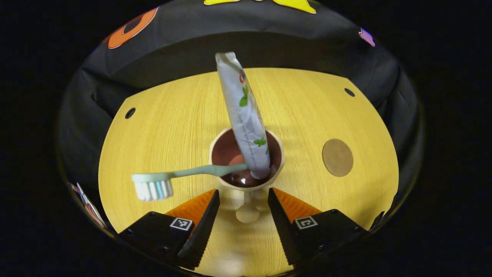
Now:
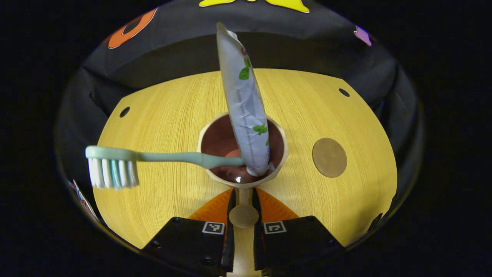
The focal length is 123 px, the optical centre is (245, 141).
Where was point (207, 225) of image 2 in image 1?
on the gripper
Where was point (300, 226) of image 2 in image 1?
on the gripper
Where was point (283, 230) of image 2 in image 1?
on the gripper
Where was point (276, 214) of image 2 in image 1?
on the gripper
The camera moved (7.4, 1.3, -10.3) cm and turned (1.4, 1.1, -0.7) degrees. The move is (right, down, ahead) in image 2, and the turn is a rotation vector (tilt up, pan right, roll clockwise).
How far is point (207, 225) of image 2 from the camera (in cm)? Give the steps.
Same point in image 1: it moves with the camera, so can't triangulate
Estimated depth ≈ 6.3 cm
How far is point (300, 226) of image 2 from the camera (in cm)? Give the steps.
Same point in image 1: it moves with the camera, so can't triangulate
Estimated depth ≈ 5.9 cm
